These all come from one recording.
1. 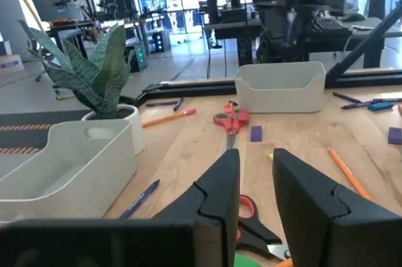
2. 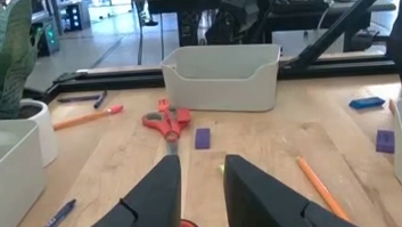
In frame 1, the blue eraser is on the right.
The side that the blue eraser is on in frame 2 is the right.
